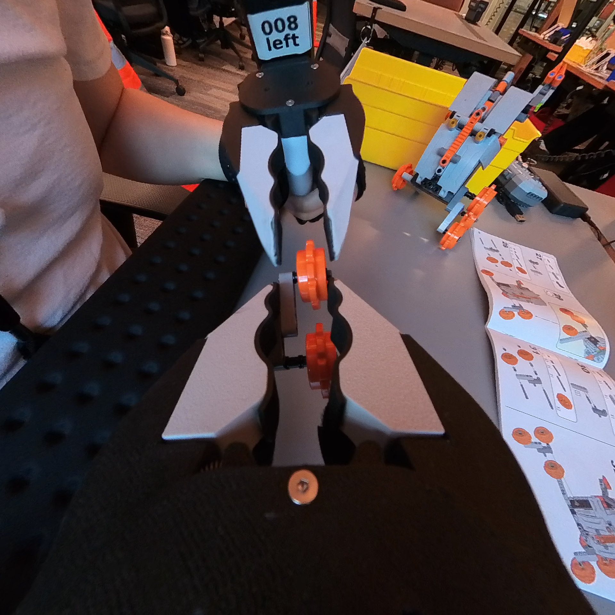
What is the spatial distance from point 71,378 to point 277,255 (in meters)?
0.145

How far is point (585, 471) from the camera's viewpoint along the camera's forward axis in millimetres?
201

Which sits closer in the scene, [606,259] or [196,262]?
[196,262]

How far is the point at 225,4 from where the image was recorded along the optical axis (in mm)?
2420

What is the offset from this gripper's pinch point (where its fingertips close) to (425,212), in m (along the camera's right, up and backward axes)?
(0.176, 0.128, -0.229)

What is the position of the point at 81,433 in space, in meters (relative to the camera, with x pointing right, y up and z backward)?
(-0.124, -0.069, -0.142)

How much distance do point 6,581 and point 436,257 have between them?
403 millimetres

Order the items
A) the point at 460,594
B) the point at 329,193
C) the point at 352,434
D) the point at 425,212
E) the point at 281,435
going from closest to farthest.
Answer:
the point at 460,594, the point at 352,434, the point at 329,193, the point at 281,435, the point at 425,212

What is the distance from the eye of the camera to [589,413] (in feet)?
0.747

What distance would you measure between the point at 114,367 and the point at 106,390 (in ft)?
0.048

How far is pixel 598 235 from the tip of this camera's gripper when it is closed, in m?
0.585

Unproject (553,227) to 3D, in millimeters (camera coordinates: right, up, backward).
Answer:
(409, 134, -430)

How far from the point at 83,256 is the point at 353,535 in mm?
259

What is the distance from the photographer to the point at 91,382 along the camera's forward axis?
15.6 centimetres

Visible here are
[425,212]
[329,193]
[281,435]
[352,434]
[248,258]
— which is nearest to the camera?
[352,434]

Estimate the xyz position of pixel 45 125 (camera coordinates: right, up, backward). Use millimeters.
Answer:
(-161, 111, -158)

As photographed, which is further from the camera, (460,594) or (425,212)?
(425,212)

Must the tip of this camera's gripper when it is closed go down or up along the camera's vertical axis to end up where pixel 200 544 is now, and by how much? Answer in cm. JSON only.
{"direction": "down", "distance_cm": 5.3}

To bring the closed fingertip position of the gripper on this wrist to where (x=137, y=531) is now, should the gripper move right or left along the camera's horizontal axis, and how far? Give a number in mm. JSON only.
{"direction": "left", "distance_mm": 28}

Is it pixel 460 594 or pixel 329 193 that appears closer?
pixel 460 594

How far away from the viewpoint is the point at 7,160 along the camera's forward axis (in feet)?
0.471

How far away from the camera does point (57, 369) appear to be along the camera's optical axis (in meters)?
0.157

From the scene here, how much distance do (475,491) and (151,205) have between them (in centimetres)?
49.2

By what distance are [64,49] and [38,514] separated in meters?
0.269

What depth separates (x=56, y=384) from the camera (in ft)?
0.501

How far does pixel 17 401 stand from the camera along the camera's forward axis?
5.68 inches

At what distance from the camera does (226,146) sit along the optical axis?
0.169 metres
